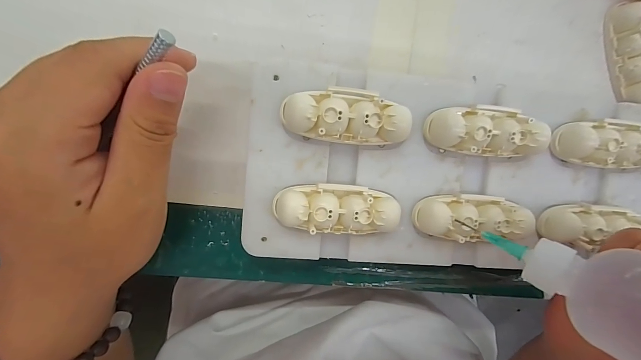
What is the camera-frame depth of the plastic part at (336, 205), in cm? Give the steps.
Edges: (273, 208), (400, 208)
Physical size across the line of sight ≈ 6.3 cm
Size in the image = 400 − 273 = 127 px
Focal length ≈ 300 px
Distance from the camera = focal length × physical size ÷ size in the image = 300 × 6.3 ÷ 127 = 14.9 cm
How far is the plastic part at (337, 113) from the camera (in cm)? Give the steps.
Edges: (281, 107), (412, 124)
Physical size across the line of sight ≈ 6.4 cm
Size in the image = √((412 − 281)² + (124 − 107)²) = 132 px
Distance from the camera = focal length × physical size ÷ size in the image = 300 × 6.4 ÷ 132 = 14.5 cm
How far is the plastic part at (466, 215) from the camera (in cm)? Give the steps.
Edges: (412, 218), (535, 218)
Physical size across the line of sight ≈ 6.4 cm
Size in the image = 535 − 412 = 123 px
Distance from the camera = focal length × physical size ÷ size in the image = 300 × 6.4 ÷ 123 = 15.6 cm
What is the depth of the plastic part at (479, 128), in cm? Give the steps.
Edges: (423, 126), (551, 135)
Physical size across the line of sight ≈ 6.6 cm
Size in the image = √((551 − 423)² + (135 − 126)²) = 128 px
Distance from the camera = focal length × physical size ÷ size in the image = 300 × 6.6 ÷ 128 = 15.5 cm
